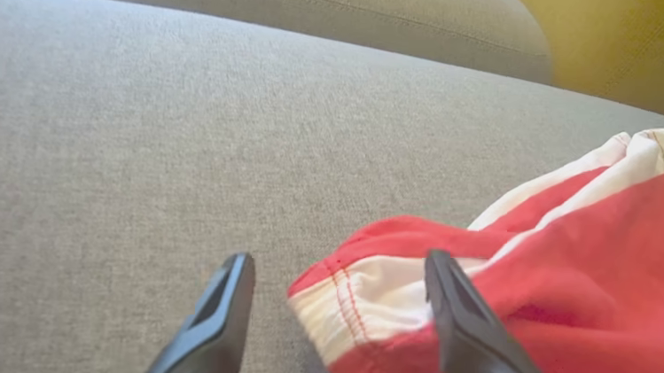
As for the spot at pixel (100,198) and the spot at pixel (638,220), the farther away is the spot at pixel (638,220).
Seen from the camera, of the spot at pixel (185,71) and the spot at pixel (429,77) the further one is the spot at pixel (429,77).
The z-distance from the camera to the spot at pixel (503,293) is 0.113 m.
Measured in 3D, the distance from the spot at pixel (503,293) to the spot at pixel (146,106) is 0.160 m.
In this image, the depth of the spot at pixel (237,187) is roughly 0.170 m.
The estimated distance from the spot at pixel (237,187) to the spot at pixel (100,198) is 0.048 m.
